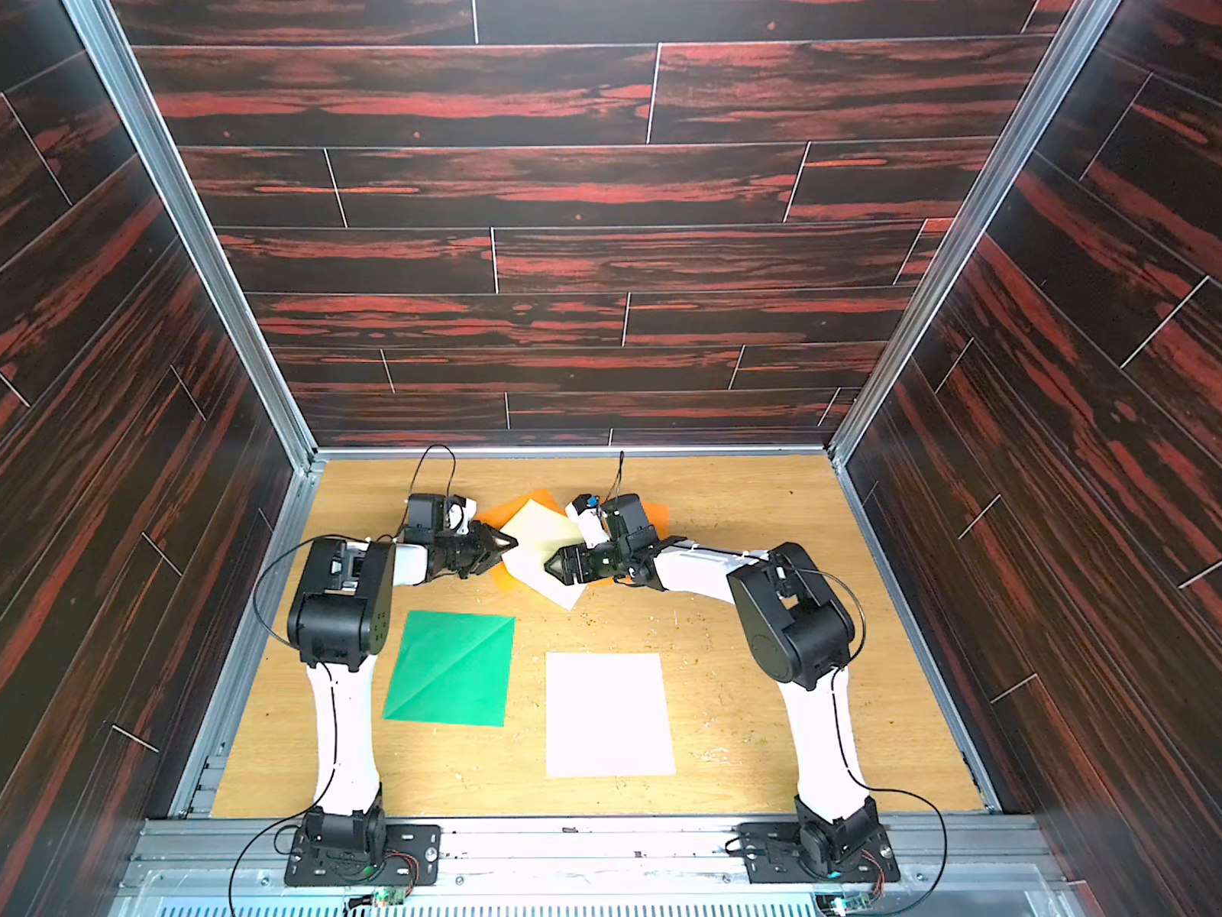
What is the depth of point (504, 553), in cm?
101.7
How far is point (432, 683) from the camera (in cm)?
90.8
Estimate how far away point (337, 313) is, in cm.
99.1
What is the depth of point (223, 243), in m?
0.898
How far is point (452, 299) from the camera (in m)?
0.963
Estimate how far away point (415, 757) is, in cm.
84.6
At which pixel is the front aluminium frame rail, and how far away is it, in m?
(668, 866), 0.739 m
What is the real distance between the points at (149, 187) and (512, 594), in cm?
82.5
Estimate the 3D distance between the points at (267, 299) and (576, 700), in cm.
86.0
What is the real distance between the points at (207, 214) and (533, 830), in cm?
104.3
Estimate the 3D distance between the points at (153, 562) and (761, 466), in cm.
112.4
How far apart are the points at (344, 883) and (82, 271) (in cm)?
83.3
